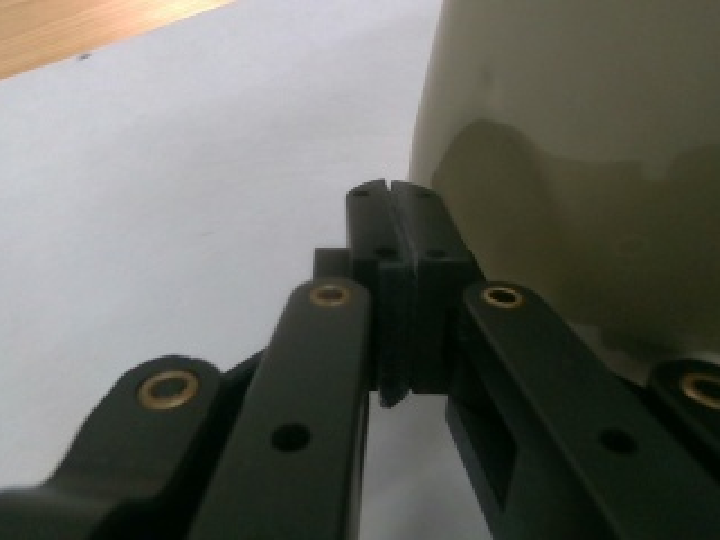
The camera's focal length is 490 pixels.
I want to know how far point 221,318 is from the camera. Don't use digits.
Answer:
Thirteen centimetres
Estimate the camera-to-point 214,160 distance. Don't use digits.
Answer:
Sixteen centimetres
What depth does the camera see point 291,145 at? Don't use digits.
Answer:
Sixteen centimetres
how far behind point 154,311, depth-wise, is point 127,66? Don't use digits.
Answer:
Four centimetres
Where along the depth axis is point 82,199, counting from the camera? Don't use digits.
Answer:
Fifteen centimetres
